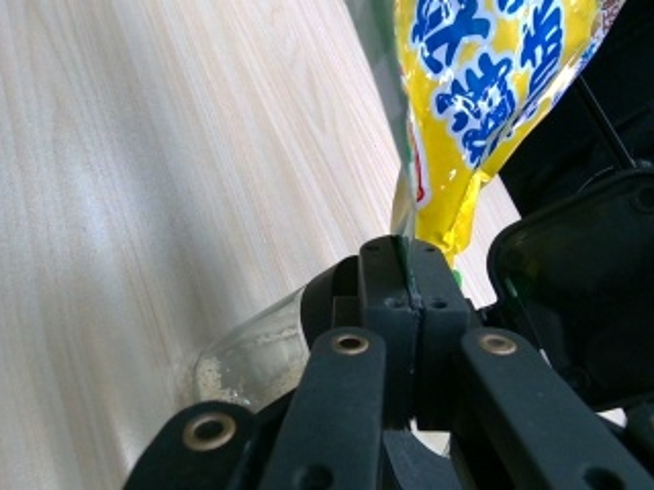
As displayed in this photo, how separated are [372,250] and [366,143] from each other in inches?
10.08

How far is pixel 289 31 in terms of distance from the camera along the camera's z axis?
1.146 ft

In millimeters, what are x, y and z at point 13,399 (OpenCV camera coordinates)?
(-89, 44, 132)

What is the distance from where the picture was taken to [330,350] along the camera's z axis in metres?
0.070

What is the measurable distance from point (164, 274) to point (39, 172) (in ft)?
0.185

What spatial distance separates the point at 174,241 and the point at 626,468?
17.7cm

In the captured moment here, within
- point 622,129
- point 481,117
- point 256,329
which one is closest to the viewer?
point 481,117

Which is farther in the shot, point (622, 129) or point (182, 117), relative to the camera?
point (622, 129)

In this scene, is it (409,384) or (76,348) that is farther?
(76,348)

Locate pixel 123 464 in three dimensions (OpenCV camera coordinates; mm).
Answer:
(-63, 69, 142)

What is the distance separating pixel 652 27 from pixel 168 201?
2.189 m

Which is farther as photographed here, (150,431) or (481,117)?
(150,431)

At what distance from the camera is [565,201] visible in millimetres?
159

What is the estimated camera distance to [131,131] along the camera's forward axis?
0.202 meters

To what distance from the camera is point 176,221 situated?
0.647 ft

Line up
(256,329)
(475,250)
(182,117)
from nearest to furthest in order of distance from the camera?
(256,329), (182,117), (475,250)

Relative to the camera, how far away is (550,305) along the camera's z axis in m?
0.160

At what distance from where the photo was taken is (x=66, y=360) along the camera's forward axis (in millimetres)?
145

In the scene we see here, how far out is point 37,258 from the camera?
0.503 ft

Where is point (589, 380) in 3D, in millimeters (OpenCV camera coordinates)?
(93, 48, 150)

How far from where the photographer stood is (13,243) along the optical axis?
150mm

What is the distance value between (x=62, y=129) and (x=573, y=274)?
20.3 centimetres
